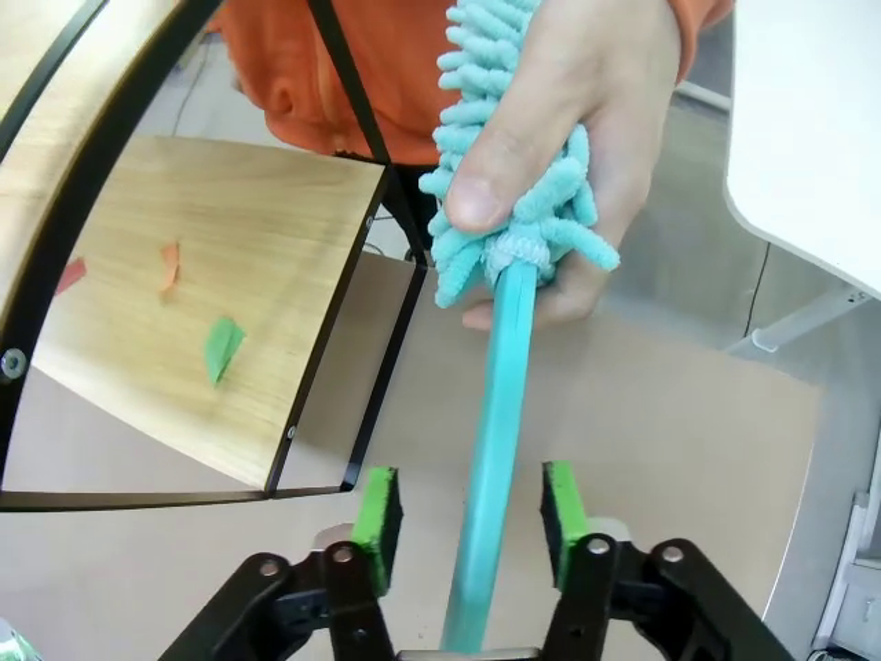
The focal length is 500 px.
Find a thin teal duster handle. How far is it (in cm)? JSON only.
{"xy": [518, 281], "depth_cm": 15.4}
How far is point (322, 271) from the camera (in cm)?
27.3
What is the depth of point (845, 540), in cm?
103.6
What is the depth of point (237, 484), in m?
0.414
